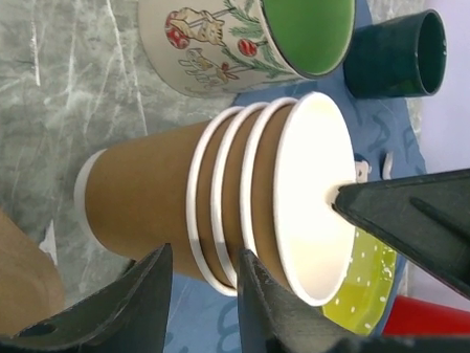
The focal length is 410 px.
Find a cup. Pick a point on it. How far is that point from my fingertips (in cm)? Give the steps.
Where the fingertips would meet: at (203, 256), depth ≈ 14.9 cm
Cup: at (396, 58), depth ≈ 42.4 cm
Ahead = object depth - fingertip depth = 42.4 - 14.9 = 27.5 cm
Right of the fingertips ≈ 19.0 cm
Down from the fingertips ≈ -17.4 cm
Straight-line distance = √(ahead² + right² + down²) = √(27.5² + 19.0² + (-17.4)²) = 37.7 cm
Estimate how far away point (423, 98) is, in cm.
67.8
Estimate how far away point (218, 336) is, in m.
0.354
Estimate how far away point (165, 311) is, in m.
0.129
